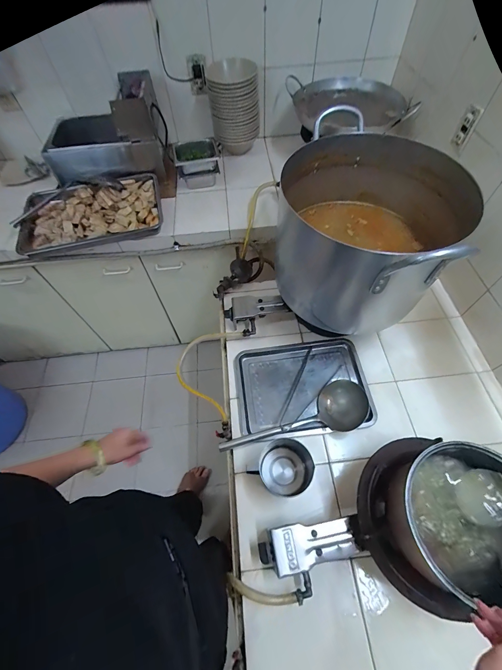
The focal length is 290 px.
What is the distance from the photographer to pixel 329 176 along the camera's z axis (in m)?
0.78

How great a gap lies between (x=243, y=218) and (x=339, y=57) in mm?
653

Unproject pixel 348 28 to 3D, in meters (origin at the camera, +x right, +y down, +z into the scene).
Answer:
(0.336, -1.055, 0.998)

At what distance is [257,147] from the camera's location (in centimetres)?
118.8

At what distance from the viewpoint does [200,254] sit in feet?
3.65

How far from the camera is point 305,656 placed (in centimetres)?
58.8

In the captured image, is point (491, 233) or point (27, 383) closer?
point (491, 233)

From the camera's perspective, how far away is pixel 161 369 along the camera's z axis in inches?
64.24

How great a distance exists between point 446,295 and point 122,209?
3.745 feet

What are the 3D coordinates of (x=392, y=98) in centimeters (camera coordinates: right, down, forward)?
(55.9, -93.1, 114.0)

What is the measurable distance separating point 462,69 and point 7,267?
5.435ft

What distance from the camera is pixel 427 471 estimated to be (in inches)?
22.14

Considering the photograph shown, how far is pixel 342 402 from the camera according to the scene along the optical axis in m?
0.78

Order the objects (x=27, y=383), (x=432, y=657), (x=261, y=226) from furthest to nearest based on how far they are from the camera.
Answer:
(x=27, y=383) > (x=261, y=226) > (x=432, y=657)

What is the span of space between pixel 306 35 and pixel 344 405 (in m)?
1.23

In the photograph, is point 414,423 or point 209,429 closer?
point 414,423

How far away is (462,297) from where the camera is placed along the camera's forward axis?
0.93m

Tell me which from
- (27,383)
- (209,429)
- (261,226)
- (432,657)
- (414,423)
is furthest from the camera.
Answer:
(27,383)

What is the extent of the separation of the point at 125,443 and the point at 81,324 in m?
1.10

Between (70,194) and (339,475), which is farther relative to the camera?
(70,194)

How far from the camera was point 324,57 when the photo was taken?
1053 millimetres

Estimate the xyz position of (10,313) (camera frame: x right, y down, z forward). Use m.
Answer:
(-1.122, -0.101, 1.353)

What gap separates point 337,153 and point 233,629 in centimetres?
113.2
